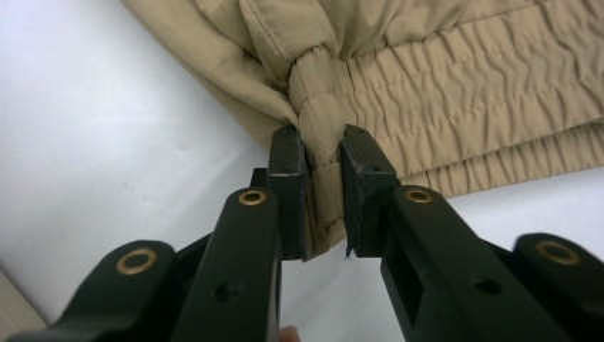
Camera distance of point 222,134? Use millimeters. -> about 127 mm
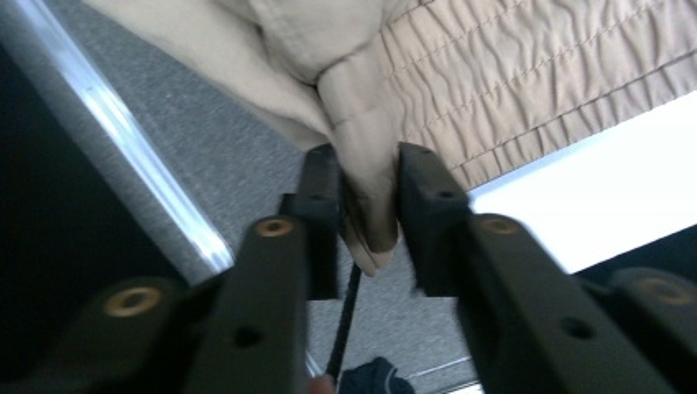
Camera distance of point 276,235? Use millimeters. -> about 74 mm
